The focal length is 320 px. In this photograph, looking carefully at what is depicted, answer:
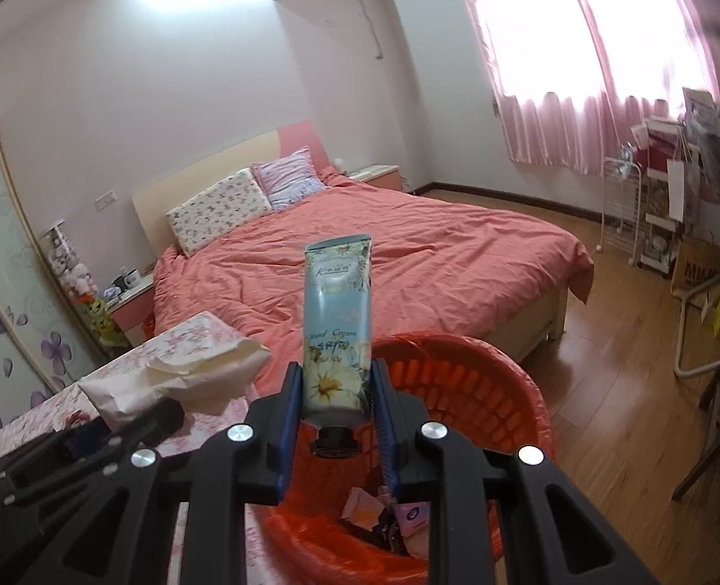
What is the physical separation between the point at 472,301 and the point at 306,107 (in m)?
2.267

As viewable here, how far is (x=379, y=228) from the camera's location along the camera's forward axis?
139.5 cm

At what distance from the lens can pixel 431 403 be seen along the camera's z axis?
410 millimetres

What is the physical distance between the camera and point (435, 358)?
0.365 m

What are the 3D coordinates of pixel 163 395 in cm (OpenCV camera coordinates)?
(-10.5, 5.6, 14.5)

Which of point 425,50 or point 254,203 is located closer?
point 254,203

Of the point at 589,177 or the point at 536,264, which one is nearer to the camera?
the point at 536,264

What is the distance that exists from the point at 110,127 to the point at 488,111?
2902mm

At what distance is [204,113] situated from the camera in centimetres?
192.4

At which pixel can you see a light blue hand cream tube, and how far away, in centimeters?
(338, 330), 12.8 centimeters

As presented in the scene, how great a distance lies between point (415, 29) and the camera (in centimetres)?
217.5

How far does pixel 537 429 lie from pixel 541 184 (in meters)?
2.478

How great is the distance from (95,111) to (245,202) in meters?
1.440

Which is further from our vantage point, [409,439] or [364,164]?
[364,164]

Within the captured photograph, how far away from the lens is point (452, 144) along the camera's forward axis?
2693mm

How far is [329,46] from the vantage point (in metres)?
2.187

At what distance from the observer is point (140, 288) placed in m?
1.804

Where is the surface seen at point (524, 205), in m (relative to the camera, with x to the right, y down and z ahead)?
(1.356, -0.710, 2.352)
